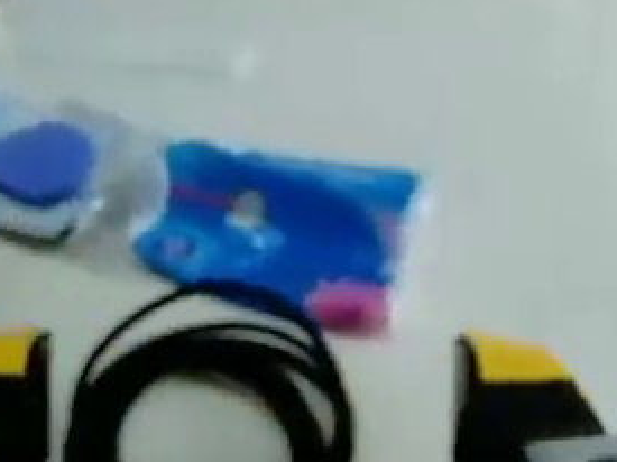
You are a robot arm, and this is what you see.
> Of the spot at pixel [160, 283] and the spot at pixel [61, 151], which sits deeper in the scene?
The spot at pixel [61, 151].
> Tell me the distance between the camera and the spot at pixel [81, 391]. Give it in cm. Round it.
18 centimeters.
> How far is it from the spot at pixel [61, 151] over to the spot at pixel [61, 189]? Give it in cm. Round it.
Approximately 4 centimeters.
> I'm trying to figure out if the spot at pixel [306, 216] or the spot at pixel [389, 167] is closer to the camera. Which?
The spot at pixel [306, 216] is nearer.
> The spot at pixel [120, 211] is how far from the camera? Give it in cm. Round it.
The camera is 24 centimeters from the spot at pixel [120, 211].
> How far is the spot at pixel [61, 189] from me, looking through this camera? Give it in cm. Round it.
Estimated at 27 centimeters.
